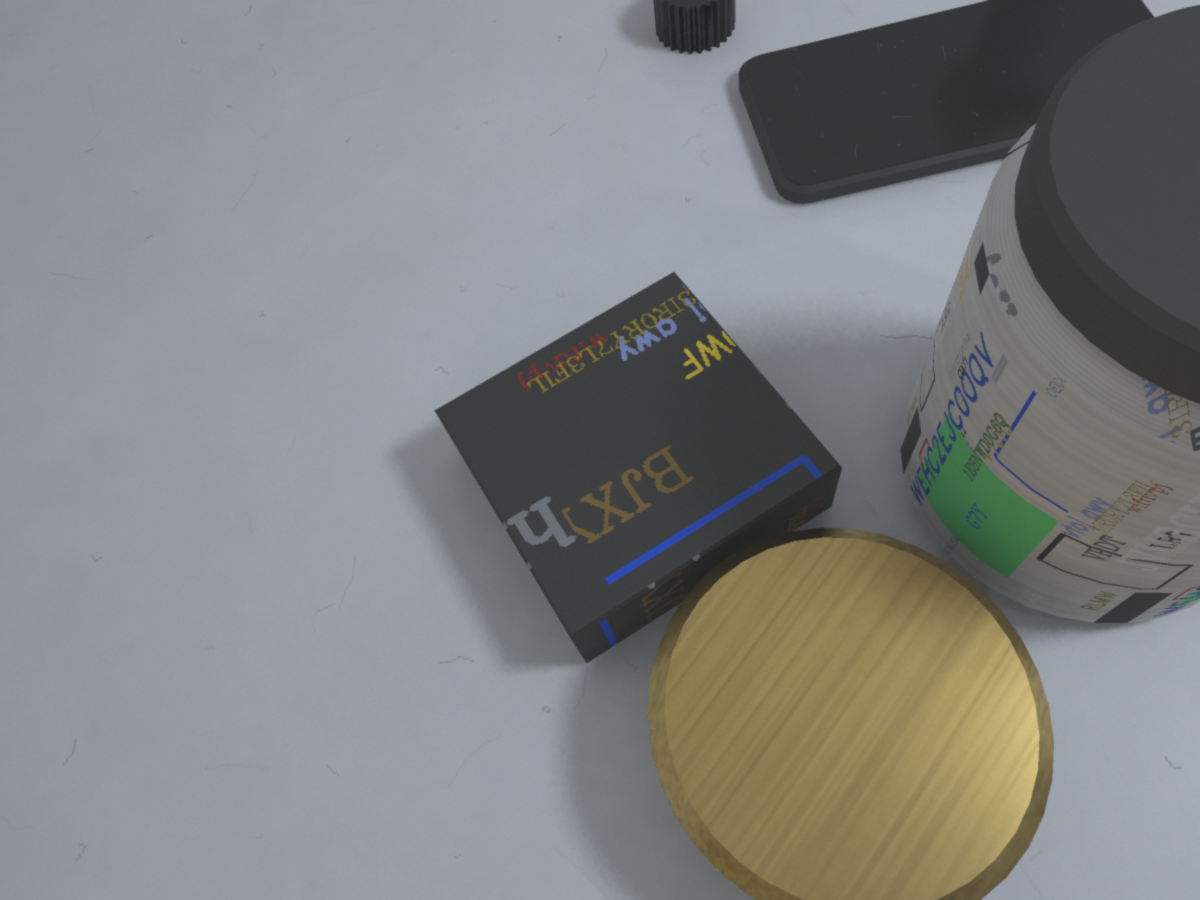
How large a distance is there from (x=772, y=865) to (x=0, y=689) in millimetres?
222

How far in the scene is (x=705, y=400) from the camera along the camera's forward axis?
23.0cm

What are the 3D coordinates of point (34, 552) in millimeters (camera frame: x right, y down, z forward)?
(-176, 32, 269)

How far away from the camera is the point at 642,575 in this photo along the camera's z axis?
211mm

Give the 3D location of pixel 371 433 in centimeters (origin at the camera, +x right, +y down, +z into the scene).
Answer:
(-7.2, -0.5, 27.2)

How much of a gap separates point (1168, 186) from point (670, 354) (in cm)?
12.4

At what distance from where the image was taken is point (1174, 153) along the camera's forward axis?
0.140 metres

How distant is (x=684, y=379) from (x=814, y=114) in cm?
12.5

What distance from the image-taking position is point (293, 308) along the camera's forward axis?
0.299 m

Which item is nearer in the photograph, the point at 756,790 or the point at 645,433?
the point at 756,790

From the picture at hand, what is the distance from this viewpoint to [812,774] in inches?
7.03

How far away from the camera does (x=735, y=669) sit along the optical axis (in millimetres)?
190

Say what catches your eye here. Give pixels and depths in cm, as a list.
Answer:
- box [637, 460]: 22.5 cm
- can [850, 723]: 18.2 cm

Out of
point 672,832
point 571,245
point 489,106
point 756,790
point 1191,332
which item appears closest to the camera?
point 1191,332

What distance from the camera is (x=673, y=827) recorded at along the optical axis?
21.0 cm

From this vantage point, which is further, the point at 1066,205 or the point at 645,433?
the point at 645,433

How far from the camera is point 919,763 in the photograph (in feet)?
0.580
